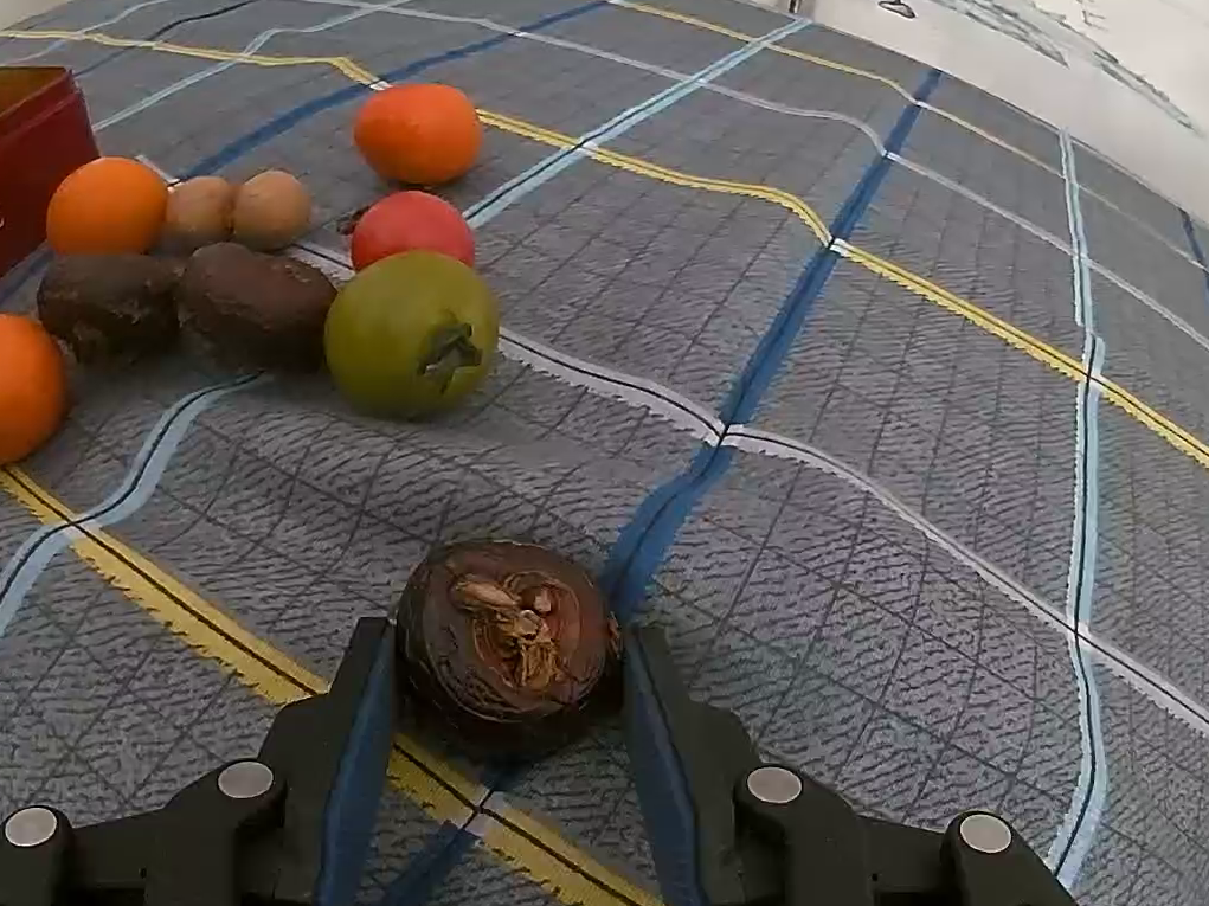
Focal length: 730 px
**Question:** To get the dark brown round fruit at (506, 634) onto the red fruit at (407, 222), is the required image direction down or up?
A. up B. down
**Answer:** A

**Question:** Is the dark brown round fruit at (506, 634) too big across to fit between gripper fingers set to 14 mm?
A. Yes B. No
**Answer:** A

**Question:** Does the red fruit at (407, 222) have to shift right or left so it's in the horizontal middle of the photo?
A. left B. right
**Answer:** B

**Question:** Compared with the dark brown round fruit at (506, 634), is the red fruit at (407, 222) farther from the camera or closer to it?
A. farther B. closer
**Answer:** A

